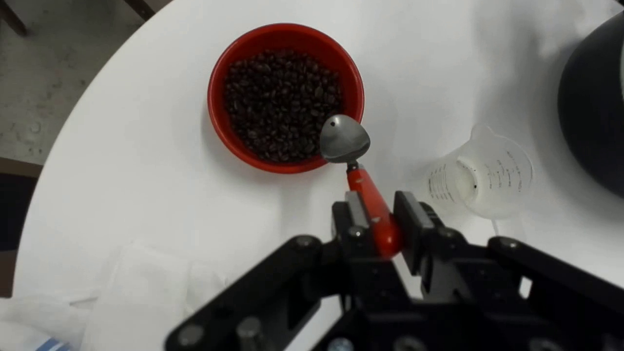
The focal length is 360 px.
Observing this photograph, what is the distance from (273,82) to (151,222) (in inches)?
8.21

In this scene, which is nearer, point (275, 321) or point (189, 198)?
point (275, 321)

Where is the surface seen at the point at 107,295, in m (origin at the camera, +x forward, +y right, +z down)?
(0.368, -0.209, 0.123)

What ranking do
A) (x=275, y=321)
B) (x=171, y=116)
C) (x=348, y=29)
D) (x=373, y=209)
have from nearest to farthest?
(x=275, y=321) → (x=373, y=209) → (x=171, y=116) → (x=348, y=29)

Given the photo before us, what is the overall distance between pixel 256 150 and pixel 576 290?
32.6 cm

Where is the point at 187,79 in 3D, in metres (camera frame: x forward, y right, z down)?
(0.423, -0.145, -0.114)

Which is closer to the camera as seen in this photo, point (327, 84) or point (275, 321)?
point (275, 321)

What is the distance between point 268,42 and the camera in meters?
0.393

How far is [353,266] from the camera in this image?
103 millimetres

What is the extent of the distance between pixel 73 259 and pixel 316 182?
0.911 ft

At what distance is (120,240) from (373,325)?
38.8cm

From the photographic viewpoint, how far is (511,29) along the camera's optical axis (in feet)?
1.502

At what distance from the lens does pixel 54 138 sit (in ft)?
3.528

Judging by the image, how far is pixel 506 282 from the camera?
96 mm

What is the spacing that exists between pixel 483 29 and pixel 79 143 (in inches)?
19.93

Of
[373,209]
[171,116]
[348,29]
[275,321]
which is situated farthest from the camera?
[348,29]

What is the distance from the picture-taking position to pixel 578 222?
43.1 cm

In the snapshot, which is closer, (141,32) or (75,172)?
(75,172)

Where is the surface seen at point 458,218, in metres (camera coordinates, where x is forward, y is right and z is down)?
(0.420, 0.174, 0.050)

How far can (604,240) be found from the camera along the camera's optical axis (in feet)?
1.414

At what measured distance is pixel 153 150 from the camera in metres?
0.409

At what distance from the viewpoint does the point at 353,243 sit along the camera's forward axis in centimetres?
12.2

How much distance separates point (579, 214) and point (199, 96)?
47.8cm
